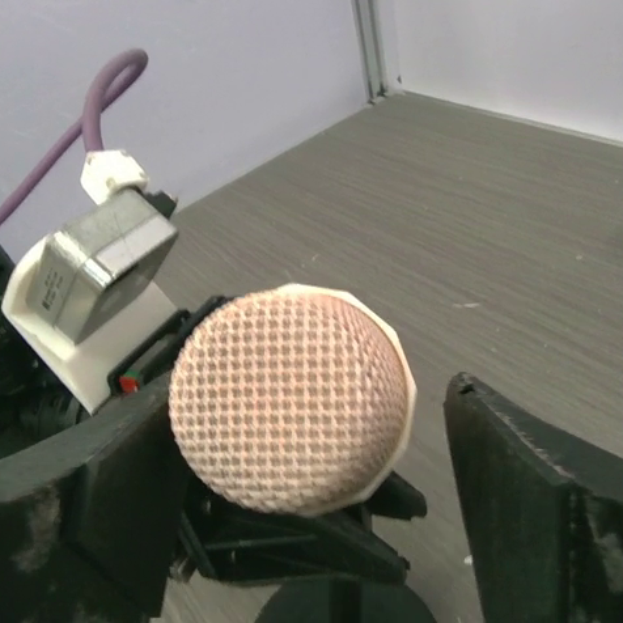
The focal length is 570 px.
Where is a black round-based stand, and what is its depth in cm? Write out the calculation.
Location: (317, 600)
Opposite edges: (268, 601), (422, 601)
Size in the image = 422 - 268 = 154 px
Actual size ~ 9.6 cm
Distance = focal length * actual size / size in the image = 570 * 9.6 / 154 = 35.5 cm
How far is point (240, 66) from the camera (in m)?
0.819
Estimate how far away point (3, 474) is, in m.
0.081
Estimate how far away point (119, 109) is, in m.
0.739
